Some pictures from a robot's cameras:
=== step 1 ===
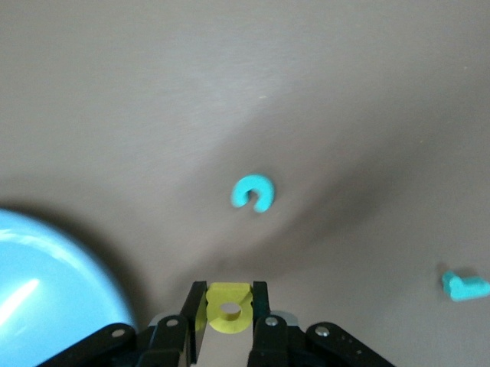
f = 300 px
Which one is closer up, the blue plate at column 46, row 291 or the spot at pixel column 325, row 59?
The spot at pixel column 325, row 59.
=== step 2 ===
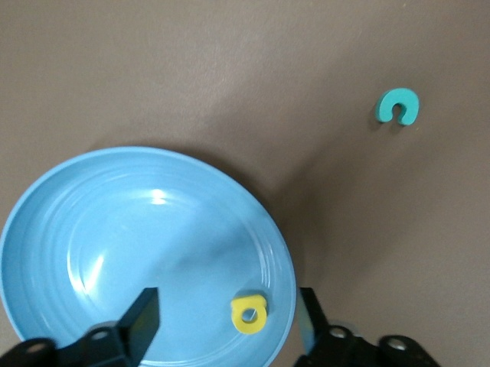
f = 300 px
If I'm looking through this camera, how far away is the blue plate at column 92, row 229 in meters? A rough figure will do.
0.21 m.
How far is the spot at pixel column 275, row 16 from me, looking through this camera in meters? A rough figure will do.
0.18 m.
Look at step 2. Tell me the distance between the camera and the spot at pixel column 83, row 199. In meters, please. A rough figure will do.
0.20 m.
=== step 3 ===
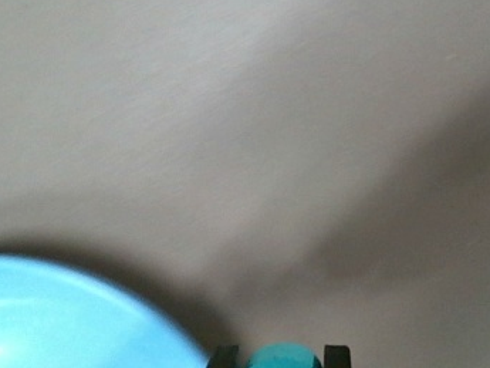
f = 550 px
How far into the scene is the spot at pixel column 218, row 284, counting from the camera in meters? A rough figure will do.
0.23 m.
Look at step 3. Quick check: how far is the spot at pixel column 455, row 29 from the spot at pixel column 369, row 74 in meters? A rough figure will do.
0.04 m.
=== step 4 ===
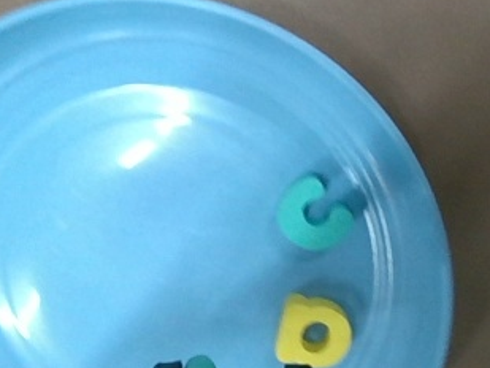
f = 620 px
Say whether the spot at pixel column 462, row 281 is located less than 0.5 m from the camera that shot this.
Yes.
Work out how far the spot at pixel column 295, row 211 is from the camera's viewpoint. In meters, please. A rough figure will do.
0.20 m.
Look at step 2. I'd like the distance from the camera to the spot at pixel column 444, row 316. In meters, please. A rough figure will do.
0.22 m.
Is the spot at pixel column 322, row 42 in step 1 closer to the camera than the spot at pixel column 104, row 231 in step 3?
Yes.
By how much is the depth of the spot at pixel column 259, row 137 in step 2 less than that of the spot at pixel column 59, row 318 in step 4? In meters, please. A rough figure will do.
0.03 m.
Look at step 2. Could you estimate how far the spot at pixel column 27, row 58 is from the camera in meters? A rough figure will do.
0.19 m.
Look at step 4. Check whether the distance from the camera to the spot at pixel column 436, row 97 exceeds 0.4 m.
No.
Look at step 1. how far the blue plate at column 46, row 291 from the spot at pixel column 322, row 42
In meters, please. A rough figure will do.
0.25 m.
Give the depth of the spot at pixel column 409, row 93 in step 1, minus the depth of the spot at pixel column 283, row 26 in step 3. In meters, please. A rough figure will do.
-0.03 m.
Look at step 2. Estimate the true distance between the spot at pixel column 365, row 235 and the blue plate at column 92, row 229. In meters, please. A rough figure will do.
0.19 m.
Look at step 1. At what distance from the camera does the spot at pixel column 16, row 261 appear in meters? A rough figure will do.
0.20 m.
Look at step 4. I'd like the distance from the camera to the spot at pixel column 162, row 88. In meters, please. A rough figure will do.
0.20 m.
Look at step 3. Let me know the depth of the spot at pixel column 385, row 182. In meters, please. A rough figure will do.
0.21 m.
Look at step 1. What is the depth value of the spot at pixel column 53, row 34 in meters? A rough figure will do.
0.18 m.
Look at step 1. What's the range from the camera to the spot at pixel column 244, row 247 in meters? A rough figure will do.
0.20 m.
